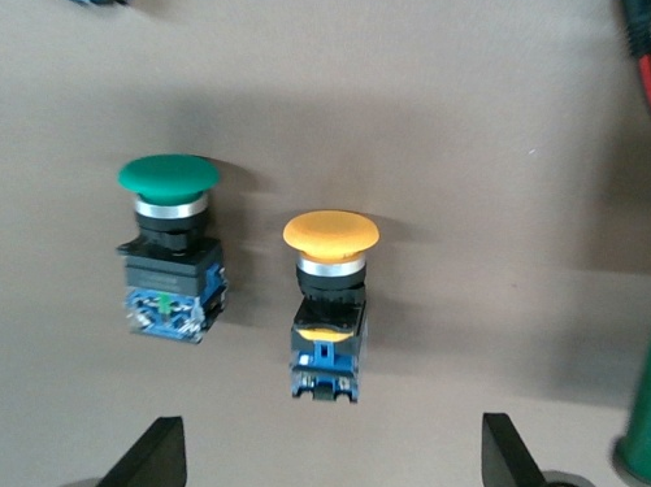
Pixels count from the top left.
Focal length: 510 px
<question>In 3D, how far are the fingertips from the green-capped button at column 163, row 178? Round it.</question>
<answer>~5in</answer>
<question>In 3D, how far are the fingertips from the yellow-capped button at column 330, row 237? Round it.</question>
<answer>~3in</answer>
